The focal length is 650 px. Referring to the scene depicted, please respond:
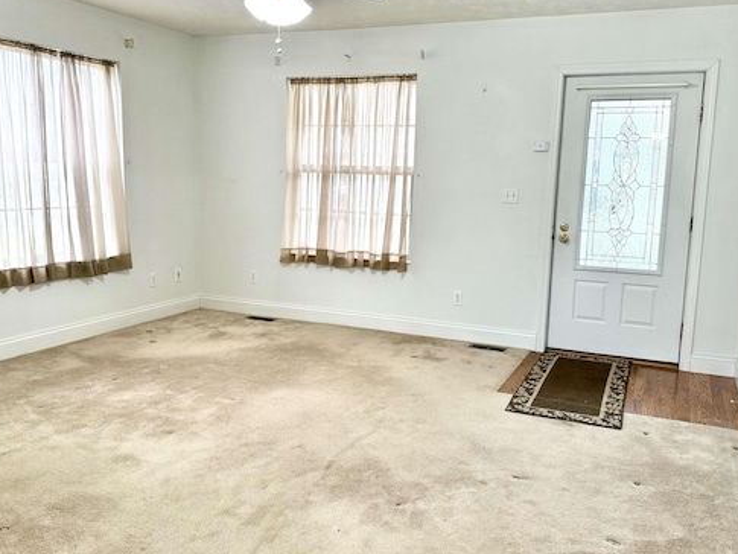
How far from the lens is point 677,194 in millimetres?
4577

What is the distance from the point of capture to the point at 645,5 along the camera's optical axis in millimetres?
4366

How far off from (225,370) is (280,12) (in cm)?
233

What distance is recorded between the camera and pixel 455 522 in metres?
2.53

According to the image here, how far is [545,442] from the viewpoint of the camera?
10.9 ft

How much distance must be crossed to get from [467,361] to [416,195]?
1464 mm

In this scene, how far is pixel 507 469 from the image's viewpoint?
3003mm

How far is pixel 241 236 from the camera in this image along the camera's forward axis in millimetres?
6145

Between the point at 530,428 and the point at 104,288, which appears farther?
the point at 104,288

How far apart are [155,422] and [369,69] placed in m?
3.34

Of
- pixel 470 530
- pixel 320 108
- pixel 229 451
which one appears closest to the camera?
pixel 470 530

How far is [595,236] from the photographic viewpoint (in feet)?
15.9

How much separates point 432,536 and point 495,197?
10.5 feet

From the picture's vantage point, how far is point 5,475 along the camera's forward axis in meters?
2.87

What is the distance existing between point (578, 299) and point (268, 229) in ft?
9.27

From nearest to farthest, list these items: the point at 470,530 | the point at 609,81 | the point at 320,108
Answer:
the point at 470,530 → the point at 609,81 → the point at 320,108

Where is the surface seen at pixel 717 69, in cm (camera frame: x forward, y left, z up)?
(434, -238, 142)

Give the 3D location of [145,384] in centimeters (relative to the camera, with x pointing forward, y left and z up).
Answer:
(413, 140, -67)

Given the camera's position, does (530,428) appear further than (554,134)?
No

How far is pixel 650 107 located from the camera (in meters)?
4.61

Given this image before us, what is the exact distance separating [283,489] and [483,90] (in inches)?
137

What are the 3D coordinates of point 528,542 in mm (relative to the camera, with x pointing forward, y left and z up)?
(2391, -593, -984)

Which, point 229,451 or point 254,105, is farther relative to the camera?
point 254,105
